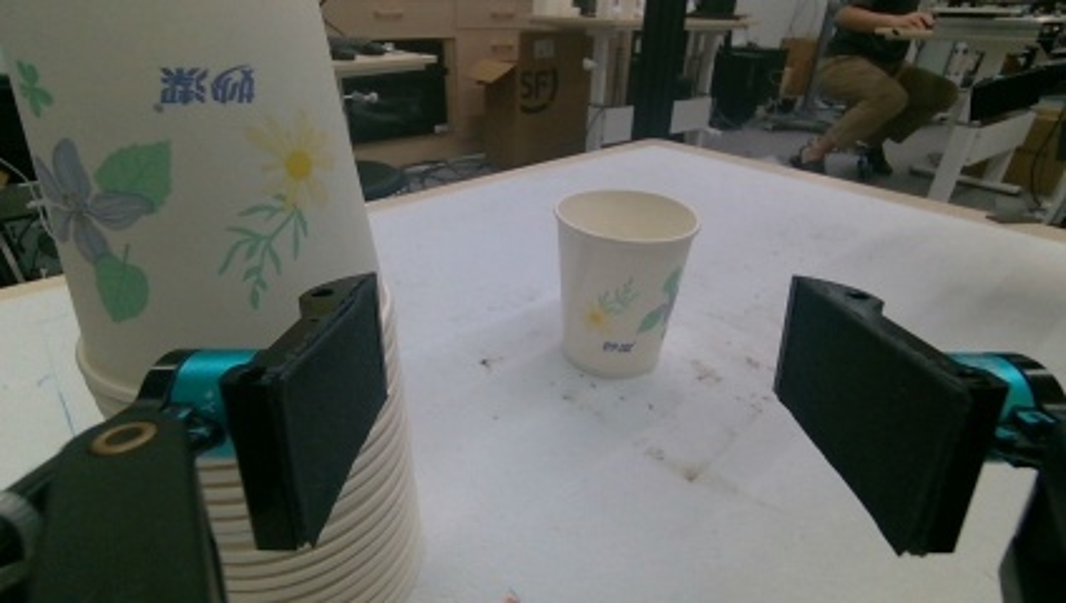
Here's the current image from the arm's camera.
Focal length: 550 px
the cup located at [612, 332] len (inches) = 4
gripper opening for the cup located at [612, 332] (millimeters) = 57
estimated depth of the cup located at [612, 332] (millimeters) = 267
